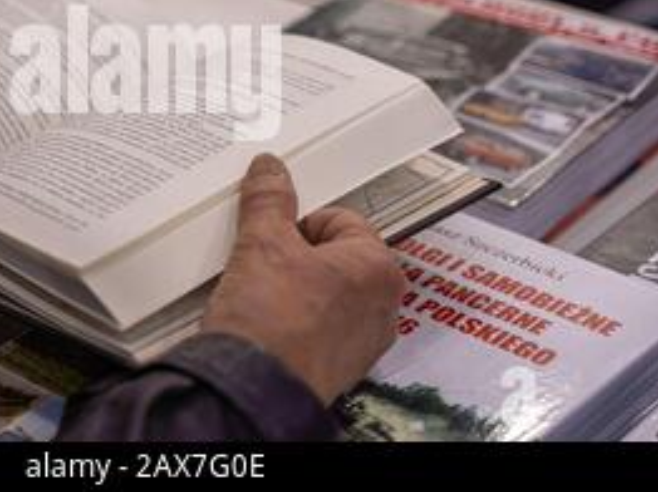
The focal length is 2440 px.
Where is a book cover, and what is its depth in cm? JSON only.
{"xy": [503, 66], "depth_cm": 114.4}
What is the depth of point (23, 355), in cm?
96.7
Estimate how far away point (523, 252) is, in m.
1.01
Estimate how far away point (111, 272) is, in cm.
90.9
